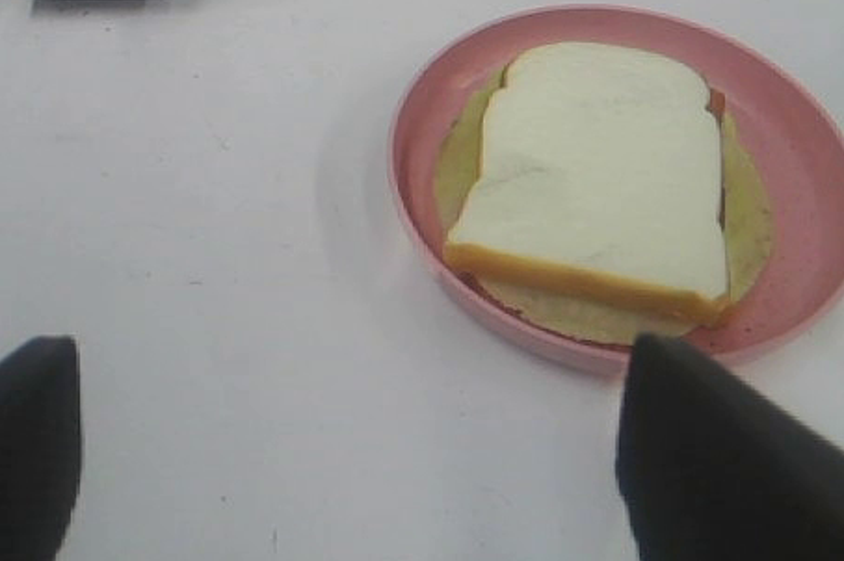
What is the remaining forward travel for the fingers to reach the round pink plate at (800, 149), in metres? The forward offset of the round pink plate at (800, 149) from the gripper's fingertips along the gripper's axis is 0.312 m.
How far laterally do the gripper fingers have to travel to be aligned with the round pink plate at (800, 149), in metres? Laterally, the round pink plate at (800, 149) lies away from the gripper tips by 0.219 m right.
